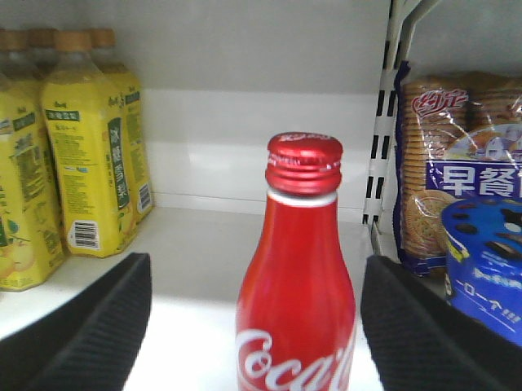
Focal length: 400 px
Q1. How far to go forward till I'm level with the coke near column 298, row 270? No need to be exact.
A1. 24 millimeters

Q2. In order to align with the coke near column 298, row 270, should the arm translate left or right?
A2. right

